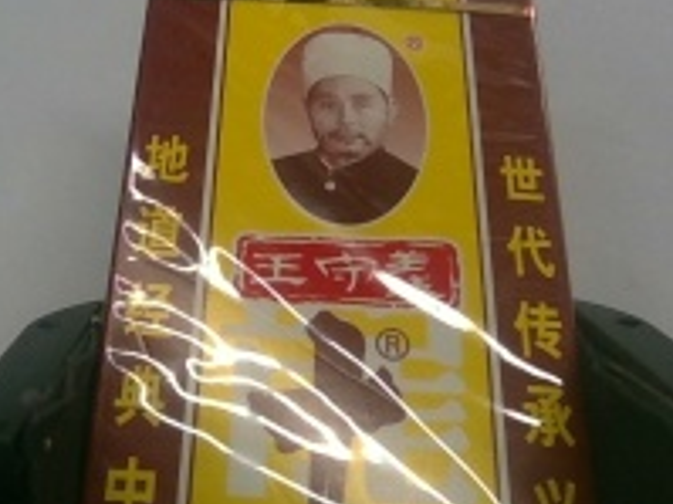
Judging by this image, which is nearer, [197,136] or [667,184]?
[197,136]

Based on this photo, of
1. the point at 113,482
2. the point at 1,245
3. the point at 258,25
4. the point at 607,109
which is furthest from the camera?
the point at 607,109

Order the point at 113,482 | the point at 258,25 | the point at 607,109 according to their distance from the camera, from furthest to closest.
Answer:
the point at 607,109
the point at 258,25
the point at 113,482

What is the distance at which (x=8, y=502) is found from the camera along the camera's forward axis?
0.208 ft

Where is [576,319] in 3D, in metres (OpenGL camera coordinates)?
(0.029, -0.009, -0.094)

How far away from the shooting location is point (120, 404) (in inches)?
3.18

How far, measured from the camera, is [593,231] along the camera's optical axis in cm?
15.8

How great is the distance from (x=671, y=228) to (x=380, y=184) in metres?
0.089

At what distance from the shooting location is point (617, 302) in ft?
0.497

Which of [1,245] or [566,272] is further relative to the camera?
[1,245]

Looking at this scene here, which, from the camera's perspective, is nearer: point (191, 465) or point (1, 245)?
point (191, 465)

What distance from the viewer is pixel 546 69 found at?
0.176 metres

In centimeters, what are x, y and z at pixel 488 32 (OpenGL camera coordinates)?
(2.1, 3.1, -10.9)

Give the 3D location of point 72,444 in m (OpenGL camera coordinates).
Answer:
(-0.028, -0.021, -0.075)

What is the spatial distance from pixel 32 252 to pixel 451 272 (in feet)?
0.321

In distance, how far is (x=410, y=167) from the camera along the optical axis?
0.097m

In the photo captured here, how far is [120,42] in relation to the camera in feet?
0.575

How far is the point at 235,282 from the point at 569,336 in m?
0.040

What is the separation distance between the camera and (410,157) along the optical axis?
3.85 inches

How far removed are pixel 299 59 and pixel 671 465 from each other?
2.65 inches

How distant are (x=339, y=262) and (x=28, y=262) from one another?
8.7cm

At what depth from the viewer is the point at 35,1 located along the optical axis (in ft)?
0.586
